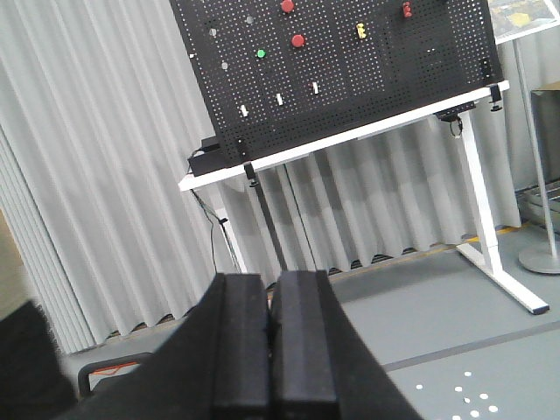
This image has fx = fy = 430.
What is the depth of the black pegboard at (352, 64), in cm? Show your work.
Real size: about 97.9 cm
Edges: (199, 85), (495, 46)
Apparent size = sqrt((495 - 199)^2 + (85 - 46)^2) = 299 px
Depth = focal length * real size / apparent size = 430 * 97.9 / 299 = 140.8 cm
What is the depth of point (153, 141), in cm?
217.8
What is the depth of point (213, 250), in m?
2.277
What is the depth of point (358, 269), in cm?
226.3
